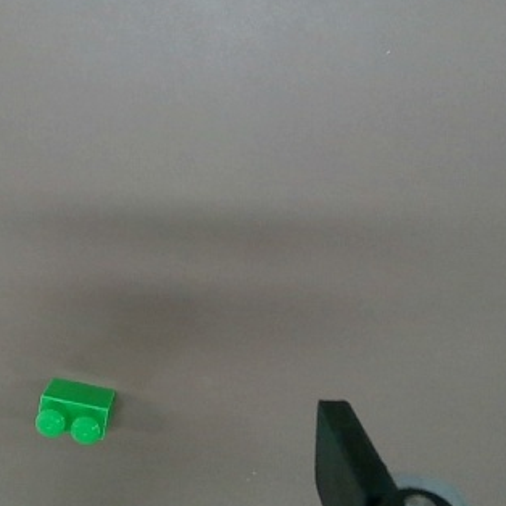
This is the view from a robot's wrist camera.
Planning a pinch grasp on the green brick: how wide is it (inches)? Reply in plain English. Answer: For the green brick, the width is 2.5 inches.
